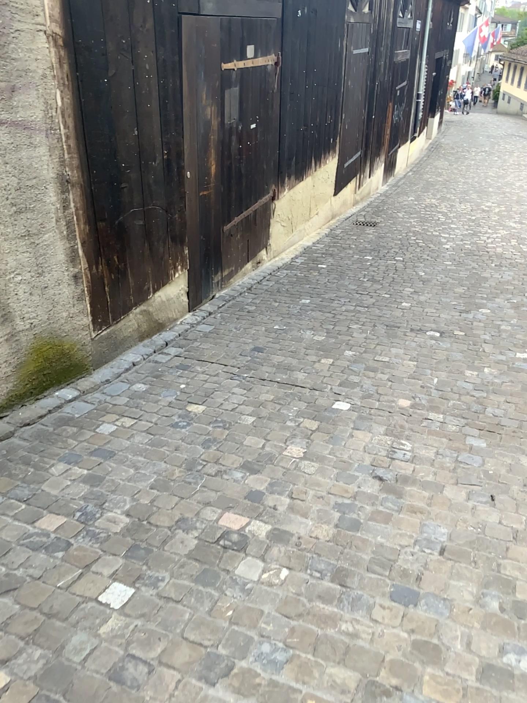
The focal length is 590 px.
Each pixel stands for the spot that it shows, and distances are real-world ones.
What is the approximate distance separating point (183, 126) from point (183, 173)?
321 millimetres

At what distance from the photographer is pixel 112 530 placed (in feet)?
7.32

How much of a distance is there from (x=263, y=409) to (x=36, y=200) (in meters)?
1.59

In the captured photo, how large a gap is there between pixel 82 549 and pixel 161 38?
3.11m

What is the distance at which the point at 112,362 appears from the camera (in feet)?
12.5

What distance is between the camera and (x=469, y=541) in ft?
7.31

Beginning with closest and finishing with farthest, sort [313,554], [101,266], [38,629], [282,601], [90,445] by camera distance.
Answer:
[38,629]
[282,601]
[313,554]
[90,445]
[101,266]

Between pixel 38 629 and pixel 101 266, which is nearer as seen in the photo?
pixel 38 629

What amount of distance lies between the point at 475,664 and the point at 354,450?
123 centimetres

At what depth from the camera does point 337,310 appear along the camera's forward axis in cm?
494

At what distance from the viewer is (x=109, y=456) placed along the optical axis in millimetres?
2748

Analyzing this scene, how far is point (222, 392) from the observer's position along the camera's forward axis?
3451 millimetres

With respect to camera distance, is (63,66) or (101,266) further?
(101,266)

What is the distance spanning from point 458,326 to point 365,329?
2.51ft

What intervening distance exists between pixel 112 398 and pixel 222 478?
1.03 metres

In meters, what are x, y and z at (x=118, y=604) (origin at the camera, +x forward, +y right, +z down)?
(1.88, -0.46, 0.83)

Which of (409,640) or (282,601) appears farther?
(282,601)

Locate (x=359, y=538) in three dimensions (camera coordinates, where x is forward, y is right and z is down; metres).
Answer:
(2.24, 0.37, 0.74)

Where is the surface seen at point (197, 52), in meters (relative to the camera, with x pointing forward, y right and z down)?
(4.02, -0.44, -2.00)

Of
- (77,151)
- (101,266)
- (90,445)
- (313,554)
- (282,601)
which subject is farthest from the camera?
(101,266)

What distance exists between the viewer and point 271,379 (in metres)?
3.65

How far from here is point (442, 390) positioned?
3.57 meters

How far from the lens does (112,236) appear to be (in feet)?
11.6
